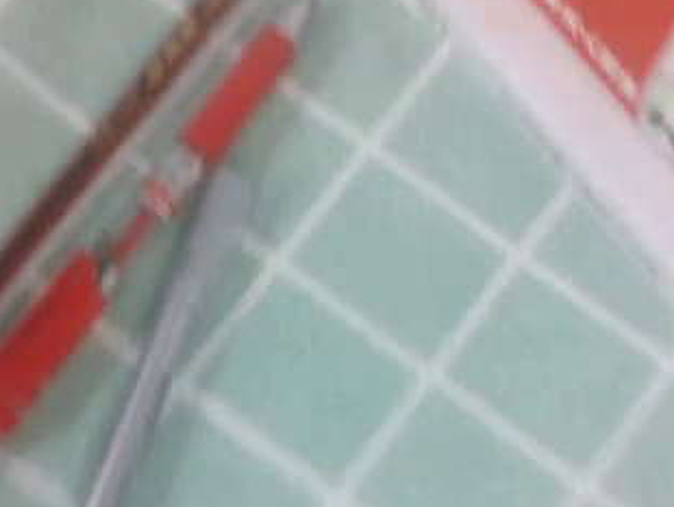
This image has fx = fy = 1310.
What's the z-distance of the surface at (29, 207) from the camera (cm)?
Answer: 32.5 cm
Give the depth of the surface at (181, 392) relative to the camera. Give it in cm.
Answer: 31.7 cm
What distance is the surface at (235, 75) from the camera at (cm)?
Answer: 33.5 cm
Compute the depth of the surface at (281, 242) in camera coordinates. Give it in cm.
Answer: 33.3 cm
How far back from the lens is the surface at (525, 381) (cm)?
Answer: 33.2 cm
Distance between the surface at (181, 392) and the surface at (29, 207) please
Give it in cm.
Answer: 6.0 cm
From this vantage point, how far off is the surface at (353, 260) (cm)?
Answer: 33.5 cm
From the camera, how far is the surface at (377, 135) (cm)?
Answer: 34.4 cm
